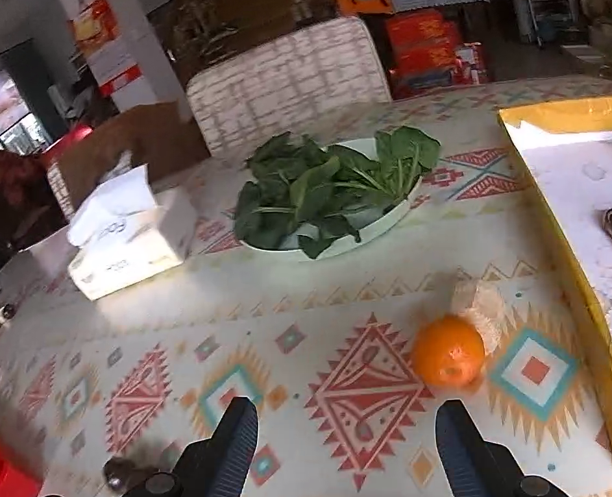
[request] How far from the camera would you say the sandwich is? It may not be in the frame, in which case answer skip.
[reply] skip
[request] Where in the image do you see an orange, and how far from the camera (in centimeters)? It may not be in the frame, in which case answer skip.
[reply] (448, 353), 17.1 cm
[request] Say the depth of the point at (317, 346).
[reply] 24.5 cm from the camera.
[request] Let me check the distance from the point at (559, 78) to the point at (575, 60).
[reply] Close to 255.5 cm.
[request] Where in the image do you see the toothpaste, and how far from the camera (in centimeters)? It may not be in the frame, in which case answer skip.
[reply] skip
